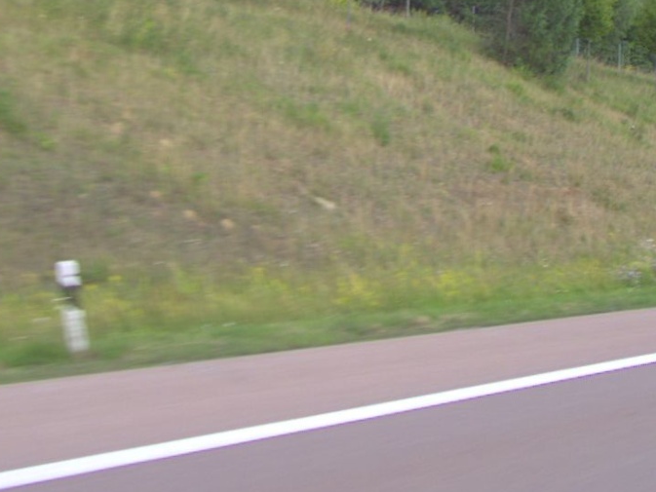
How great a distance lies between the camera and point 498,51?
45258mm

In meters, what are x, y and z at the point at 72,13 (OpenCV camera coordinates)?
(-6.82, -5.97, 25.15)

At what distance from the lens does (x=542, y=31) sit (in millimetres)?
44476

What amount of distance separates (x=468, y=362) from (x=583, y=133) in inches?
1145

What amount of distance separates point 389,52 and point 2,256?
79.4 ft

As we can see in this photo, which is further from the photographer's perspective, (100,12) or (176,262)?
(100,12)

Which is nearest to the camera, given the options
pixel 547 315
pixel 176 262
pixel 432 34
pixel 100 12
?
pixel 547 315

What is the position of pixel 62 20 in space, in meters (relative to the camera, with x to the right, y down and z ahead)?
(-6.78, -5.52, 24.05)

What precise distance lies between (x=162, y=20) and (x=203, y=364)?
64.5 ft

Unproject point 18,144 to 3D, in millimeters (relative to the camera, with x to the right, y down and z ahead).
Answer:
(-5744, -1803, 17428)

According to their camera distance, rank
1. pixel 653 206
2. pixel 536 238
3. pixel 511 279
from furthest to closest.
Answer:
pixel 653 206, pixel 536 238, pixel 511 279

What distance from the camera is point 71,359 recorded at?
9.41 meters

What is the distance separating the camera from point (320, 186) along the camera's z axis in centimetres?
2150

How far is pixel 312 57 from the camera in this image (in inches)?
1225

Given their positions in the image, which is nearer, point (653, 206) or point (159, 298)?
point (159, 298)

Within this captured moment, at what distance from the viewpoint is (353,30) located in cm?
3639

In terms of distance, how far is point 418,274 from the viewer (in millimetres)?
18622

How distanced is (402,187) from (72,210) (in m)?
9.51

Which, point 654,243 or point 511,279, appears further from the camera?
point 654,243

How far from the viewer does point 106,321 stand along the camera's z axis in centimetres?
1208

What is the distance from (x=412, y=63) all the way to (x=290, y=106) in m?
11.9

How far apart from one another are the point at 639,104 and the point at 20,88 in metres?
34.0

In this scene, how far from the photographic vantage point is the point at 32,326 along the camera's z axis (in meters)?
11.3
